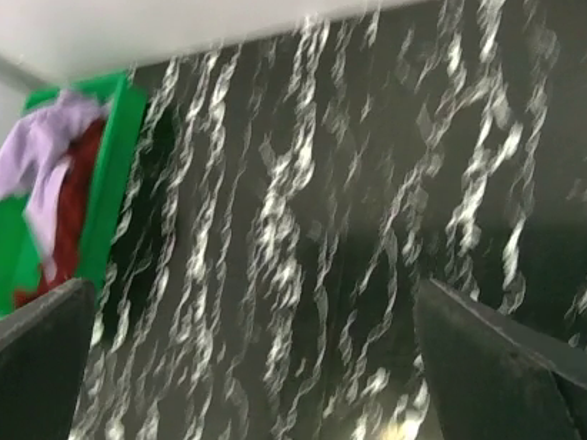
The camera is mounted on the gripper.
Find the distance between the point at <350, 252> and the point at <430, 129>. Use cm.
roughly 14.7 cm
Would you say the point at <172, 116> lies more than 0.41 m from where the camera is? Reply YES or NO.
YES.
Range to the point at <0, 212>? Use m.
I'd estimate 0.848 m.
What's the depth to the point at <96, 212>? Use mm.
About 736 mm from the camera.
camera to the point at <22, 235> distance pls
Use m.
I'd estimate 0.873 m.
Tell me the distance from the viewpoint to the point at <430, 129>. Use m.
0.568 m or so.
